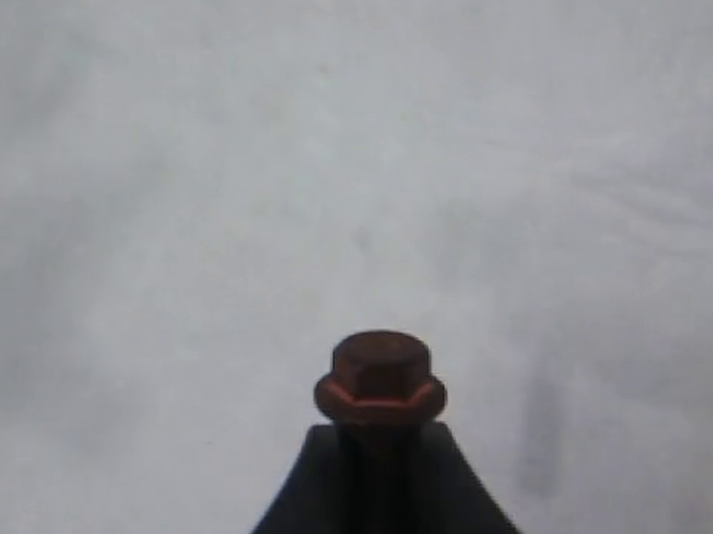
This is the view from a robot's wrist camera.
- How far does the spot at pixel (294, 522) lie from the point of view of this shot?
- The photo places the spot at pixel (294, 522) at a depth of 8.6 cm.
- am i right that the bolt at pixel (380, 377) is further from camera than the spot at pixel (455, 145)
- nope
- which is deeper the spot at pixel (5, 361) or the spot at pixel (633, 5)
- Measured from the camera, the farther of the spot at pixel (5, 361) and the spot at pixel (633, 5) is the spot at pixel (5, 361).
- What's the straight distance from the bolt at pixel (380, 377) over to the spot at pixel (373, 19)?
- A straight line from the bolt at pixel (380, 377) to the spot at pixel (373, 19) would be 12.0 cm long.
